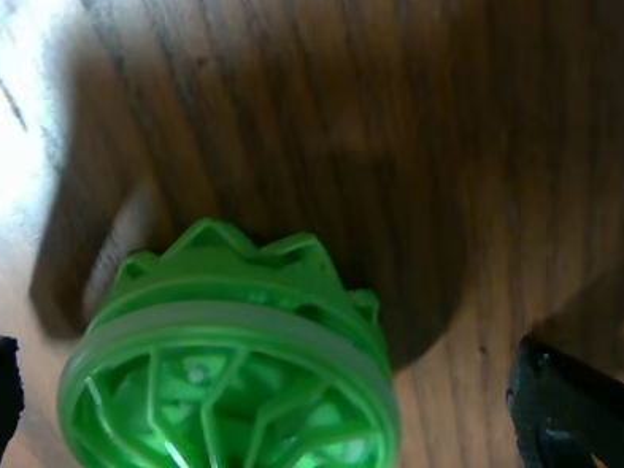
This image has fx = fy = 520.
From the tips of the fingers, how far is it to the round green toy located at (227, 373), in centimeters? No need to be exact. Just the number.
3
